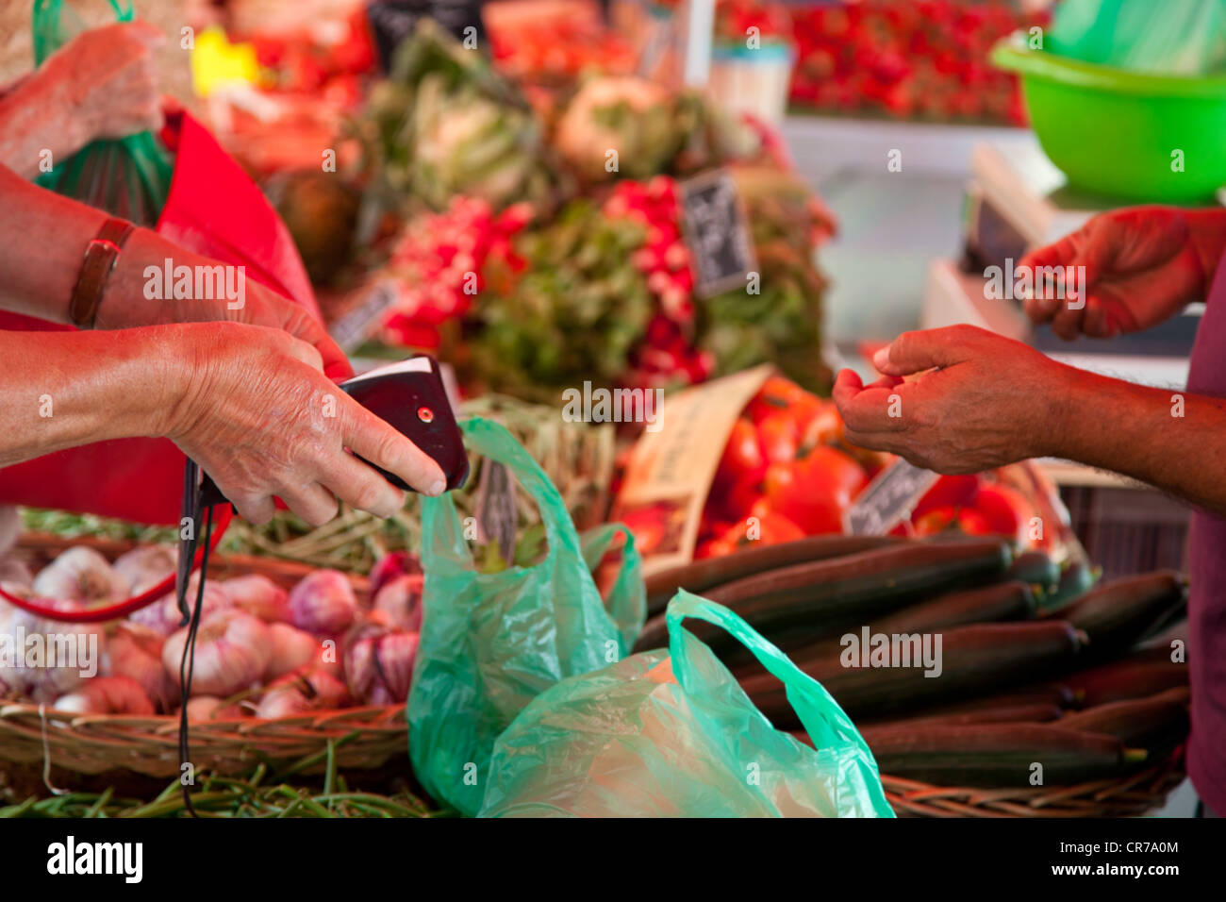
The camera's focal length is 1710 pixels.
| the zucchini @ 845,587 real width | 5 cm |
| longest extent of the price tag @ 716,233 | 12 cm |
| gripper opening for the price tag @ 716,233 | 6 cm |
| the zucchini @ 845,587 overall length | 26 cm |
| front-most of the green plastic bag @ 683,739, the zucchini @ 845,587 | the green plastic bag |
